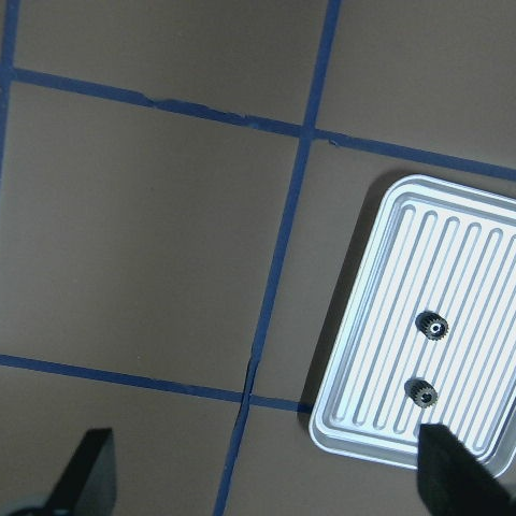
Sideways, where's the small black bearing gear located at (432,325) compared to the fingertips in m? Count right as positive. 0.167
Is the small black bearing gear located at (432,325) still farther away than 0.17 m along the line the tool tip is pointing? Reply YES or NO. YES
